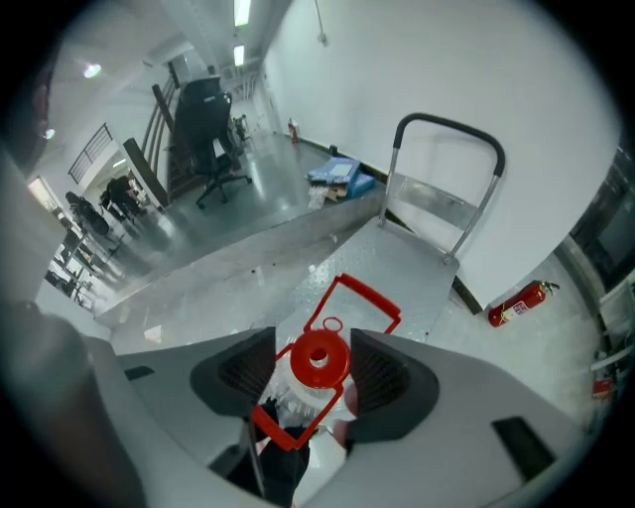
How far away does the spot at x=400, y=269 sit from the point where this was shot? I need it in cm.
74.5 centimeters
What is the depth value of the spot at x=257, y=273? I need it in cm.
106.0 centimeters
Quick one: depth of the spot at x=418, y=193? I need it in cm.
64.4 centimeters
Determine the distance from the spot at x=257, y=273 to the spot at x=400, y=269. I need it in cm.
93.9 centimeters
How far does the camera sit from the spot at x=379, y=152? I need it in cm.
96.6 centimeters
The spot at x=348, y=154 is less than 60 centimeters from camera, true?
Nope
